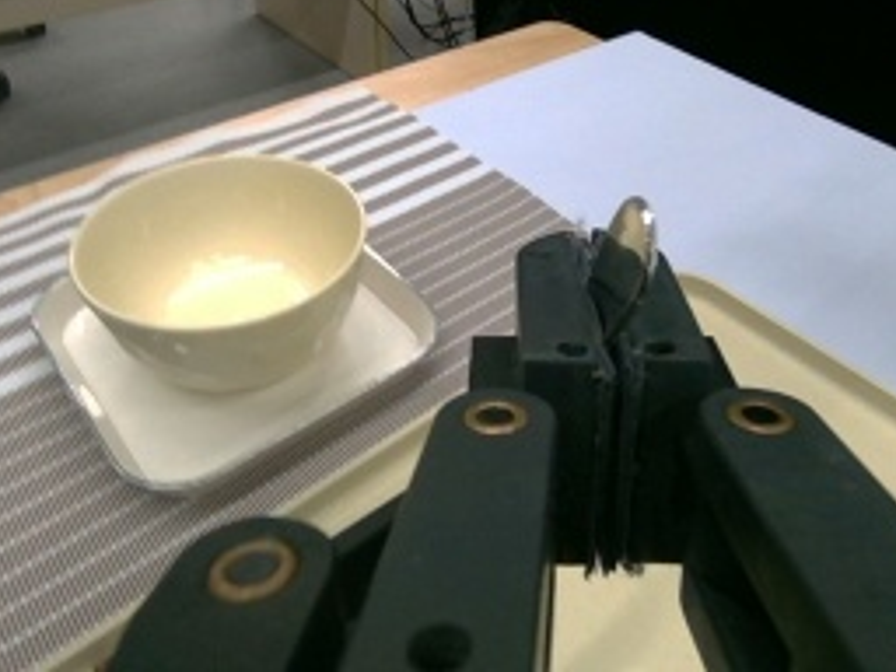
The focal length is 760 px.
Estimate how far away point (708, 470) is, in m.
0.070
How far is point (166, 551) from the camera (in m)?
0.281
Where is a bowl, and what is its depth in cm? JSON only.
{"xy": [218, 250], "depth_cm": 37.2}
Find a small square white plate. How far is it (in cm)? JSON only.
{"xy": [176, 435], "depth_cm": 31.9}
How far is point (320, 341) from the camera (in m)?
0.333
